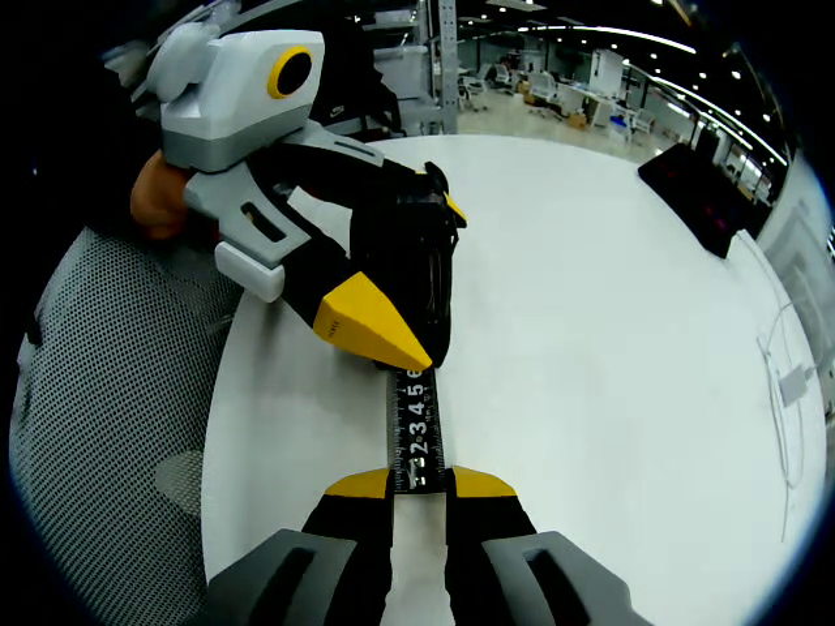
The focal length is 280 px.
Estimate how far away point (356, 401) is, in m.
0.15
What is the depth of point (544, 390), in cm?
14.5
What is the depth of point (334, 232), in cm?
24.4
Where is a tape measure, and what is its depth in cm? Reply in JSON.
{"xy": [415, 446], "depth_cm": 11.3}
